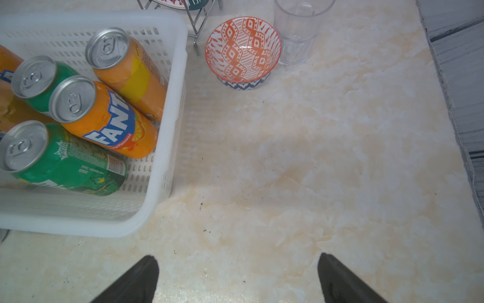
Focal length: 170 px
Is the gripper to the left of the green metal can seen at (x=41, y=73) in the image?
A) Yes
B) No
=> B)
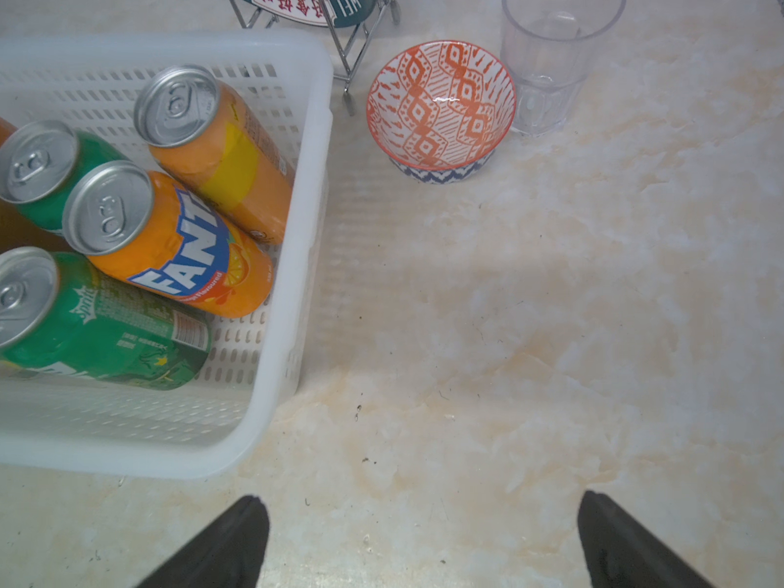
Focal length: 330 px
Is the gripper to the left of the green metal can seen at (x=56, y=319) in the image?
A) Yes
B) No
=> B)
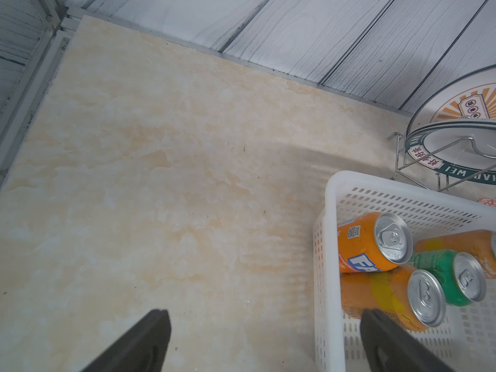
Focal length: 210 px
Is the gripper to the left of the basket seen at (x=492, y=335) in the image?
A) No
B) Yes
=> B)
